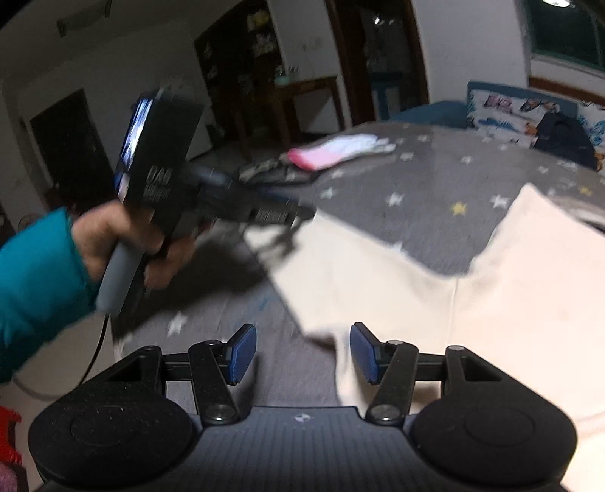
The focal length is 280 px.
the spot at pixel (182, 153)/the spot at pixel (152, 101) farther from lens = spot at pixel (182, 153)
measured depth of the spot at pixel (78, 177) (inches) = 110.1
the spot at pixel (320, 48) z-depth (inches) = 82.8
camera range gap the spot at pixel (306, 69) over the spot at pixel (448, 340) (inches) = 87.8
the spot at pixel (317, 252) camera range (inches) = 9.4
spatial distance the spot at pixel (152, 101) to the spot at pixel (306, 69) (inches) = 115.8
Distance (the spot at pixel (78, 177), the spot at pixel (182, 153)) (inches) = 162.0
